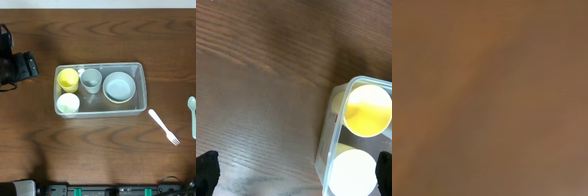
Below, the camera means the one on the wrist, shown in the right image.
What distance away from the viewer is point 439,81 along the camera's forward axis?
1.099 ft

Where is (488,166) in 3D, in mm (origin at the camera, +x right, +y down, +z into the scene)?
(0, 52, 323)

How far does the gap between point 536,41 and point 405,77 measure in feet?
0.346

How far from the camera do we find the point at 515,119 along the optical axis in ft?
1.039

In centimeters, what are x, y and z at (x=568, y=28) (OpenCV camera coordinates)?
(5.8, -5.2, 30.5)

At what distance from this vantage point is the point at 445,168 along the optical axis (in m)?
0.333

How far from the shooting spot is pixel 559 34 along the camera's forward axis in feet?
1.007

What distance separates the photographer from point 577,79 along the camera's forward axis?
0.302 m

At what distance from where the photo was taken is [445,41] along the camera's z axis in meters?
0.334

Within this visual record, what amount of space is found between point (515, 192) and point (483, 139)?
1.84 inches

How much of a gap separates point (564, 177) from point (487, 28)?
127mm

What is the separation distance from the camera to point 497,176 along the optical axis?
32.1 centimetres

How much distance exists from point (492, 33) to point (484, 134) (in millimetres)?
77

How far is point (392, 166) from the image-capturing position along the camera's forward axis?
0.346 meters

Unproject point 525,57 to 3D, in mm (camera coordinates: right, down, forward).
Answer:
(27, -31, 315)

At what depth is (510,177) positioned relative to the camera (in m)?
0.318

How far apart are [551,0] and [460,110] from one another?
0.355 feet

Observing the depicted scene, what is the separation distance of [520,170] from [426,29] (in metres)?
0.129
